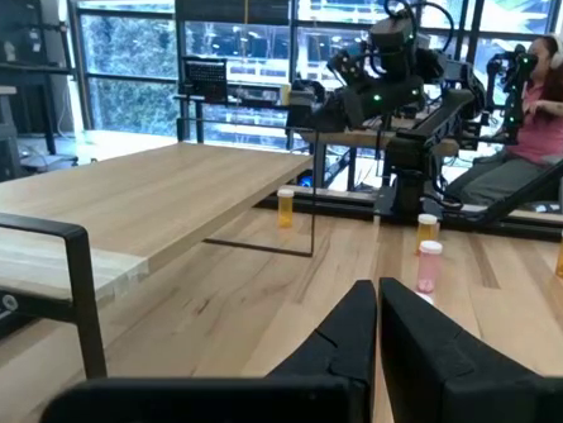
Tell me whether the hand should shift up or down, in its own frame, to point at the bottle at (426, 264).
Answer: Down
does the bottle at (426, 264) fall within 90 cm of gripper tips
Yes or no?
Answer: Yes
